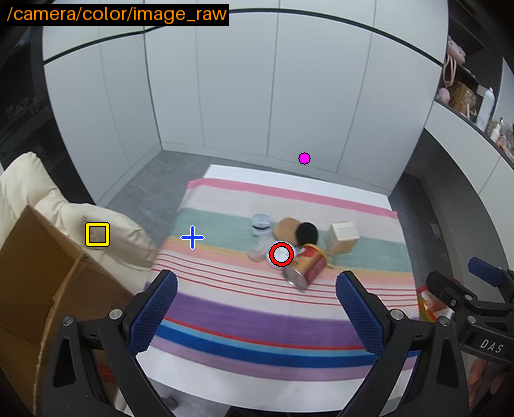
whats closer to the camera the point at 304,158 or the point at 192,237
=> The point at 192,237, it seems.
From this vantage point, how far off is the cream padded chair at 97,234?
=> 340 millimeters, roughly.
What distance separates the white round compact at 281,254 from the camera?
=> Maybe 356 millimeters.
